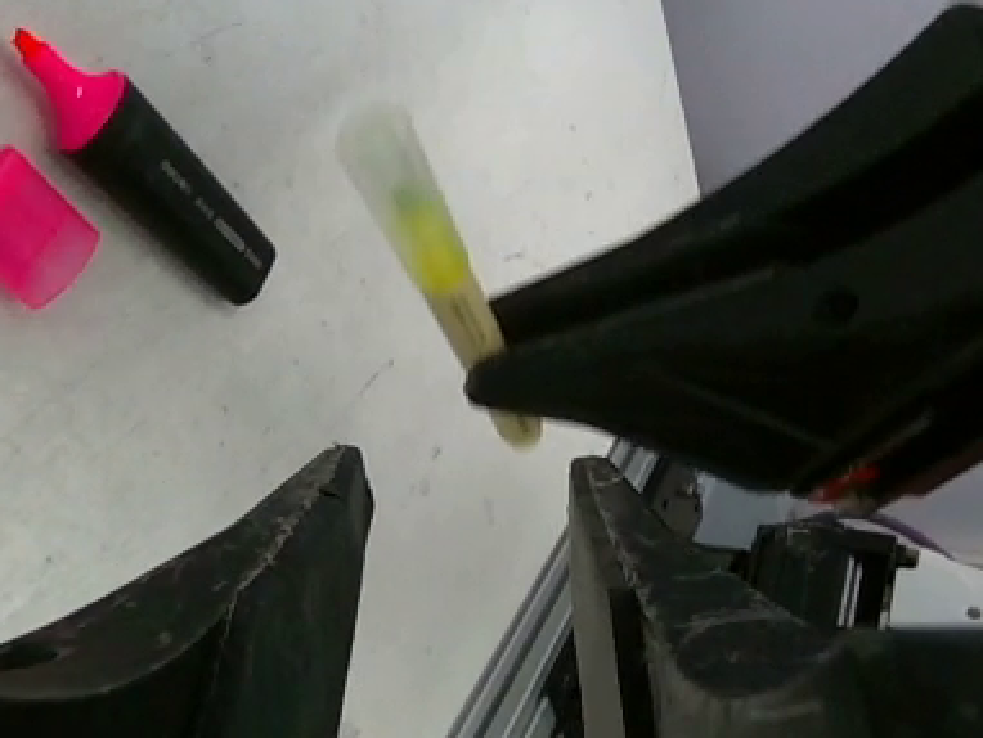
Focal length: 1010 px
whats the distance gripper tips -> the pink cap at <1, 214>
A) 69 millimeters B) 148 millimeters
B
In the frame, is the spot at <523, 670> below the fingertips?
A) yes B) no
A
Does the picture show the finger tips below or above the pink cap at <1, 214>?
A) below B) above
A
